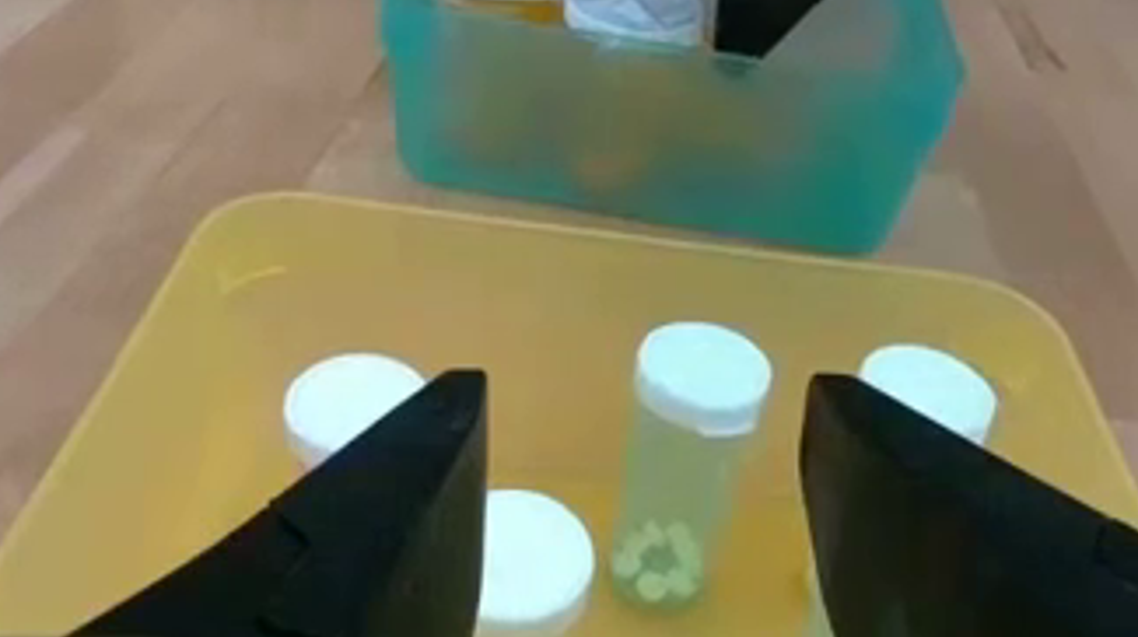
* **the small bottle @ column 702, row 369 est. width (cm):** 2.1
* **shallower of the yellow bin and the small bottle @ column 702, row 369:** small bottle
